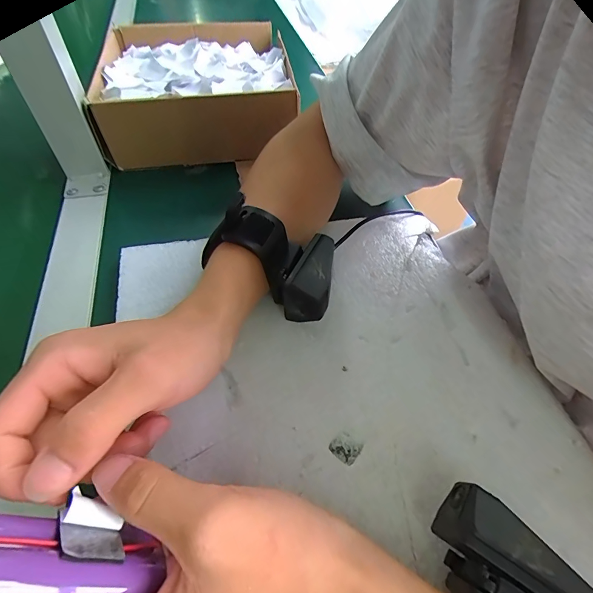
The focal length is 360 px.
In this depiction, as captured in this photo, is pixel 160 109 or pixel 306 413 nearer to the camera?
pixel 306 413

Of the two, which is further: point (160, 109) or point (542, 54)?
point (160, 109)

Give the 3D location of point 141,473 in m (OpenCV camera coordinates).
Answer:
(-0.058, 0.066, 0.133)

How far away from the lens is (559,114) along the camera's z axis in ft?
0.588

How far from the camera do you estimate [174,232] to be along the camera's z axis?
1.198 ft

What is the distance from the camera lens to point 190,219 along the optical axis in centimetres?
36.6

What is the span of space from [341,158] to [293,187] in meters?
0.052

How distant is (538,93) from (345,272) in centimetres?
16.5

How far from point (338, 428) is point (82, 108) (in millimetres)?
358

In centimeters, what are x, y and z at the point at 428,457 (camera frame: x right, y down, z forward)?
(7.9, 9.6, 21.4)

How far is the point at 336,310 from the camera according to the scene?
273mm

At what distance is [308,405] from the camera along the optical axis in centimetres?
23.1

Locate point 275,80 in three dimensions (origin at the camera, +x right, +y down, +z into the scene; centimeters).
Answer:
(-2.3, -23.4, 38.9)

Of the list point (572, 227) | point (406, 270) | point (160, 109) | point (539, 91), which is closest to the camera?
point (572, 227)

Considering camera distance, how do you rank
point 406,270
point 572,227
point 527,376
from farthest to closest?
point 406,270
point 527,376
point 572,227

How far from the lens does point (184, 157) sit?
38.7 centimetres

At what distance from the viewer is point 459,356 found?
25.2cm

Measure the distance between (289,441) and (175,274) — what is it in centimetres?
15.7

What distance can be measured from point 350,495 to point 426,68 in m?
0.264

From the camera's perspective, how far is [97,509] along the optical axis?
13.6cm

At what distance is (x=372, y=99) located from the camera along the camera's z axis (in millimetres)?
267

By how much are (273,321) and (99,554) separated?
0.544 ft

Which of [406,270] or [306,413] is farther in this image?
[406,270]
